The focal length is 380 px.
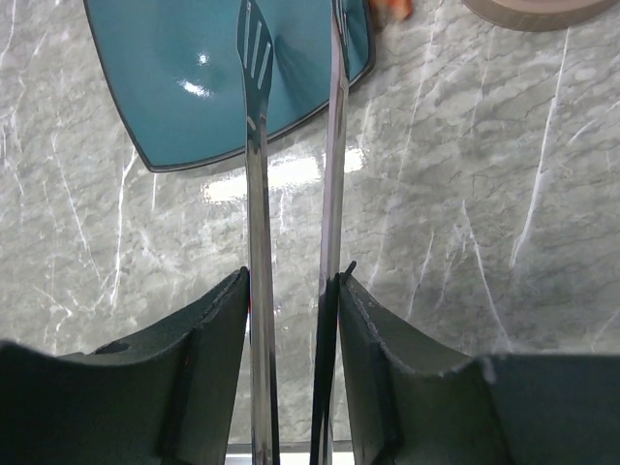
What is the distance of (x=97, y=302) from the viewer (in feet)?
1.015

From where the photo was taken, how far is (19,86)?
0.316 meters

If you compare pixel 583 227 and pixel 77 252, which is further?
pixel 77 252

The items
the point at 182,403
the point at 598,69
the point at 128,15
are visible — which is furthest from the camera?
the point at 128,15

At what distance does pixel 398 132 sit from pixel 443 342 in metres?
0.136

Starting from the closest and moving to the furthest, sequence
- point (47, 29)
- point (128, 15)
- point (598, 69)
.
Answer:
point (598, 69) → point (128, 15) → point (47, 29)

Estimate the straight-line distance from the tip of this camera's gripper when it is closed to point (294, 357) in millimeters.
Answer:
137

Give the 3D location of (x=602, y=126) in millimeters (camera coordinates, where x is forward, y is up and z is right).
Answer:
(210, 61, 165)

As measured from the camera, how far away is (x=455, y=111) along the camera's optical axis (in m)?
0.230

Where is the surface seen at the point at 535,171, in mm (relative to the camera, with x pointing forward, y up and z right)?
(221, 37, 133)

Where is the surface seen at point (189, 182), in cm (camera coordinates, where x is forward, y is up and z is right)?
(28.0, 3.9, -8.8)

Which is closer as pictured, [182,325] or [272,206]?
[182,325]

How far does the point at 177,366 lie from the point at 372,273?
0.629 feet

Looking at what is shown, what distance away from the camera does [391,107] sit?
23.9 centimetres

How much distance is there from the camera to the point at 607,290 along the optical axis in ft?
0.705

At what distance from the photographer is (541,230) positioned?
0.222 m

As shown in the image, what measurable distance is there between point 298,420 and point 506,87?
0.257m

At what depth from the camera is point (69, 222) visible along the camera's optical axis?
0.312 metres

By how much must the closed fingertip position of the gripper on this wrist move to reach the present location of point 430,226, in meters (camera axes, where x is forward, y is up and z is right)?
(0.089, 0.023, 0.082)

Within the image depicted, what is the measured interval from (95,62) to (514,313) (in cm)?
35.2

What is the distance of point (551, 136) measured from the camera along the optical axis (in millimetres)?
217

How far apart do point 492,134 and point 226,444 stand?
0.214 metres

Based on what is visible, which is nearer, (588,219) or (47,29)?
(588,219)

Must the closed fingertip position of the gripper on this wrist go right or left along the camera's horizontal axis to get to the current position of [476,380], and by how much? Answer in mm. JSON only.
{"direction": "right", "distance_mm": 21}

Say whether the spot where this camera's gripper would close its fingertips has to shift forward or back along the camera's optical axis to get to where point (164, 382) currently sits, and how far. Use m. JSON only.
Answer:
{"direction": "back", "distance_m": 0.086}

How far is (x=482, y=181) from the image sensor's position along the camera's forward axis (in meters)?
0.228

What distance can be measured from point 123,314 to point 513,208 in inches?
11.56
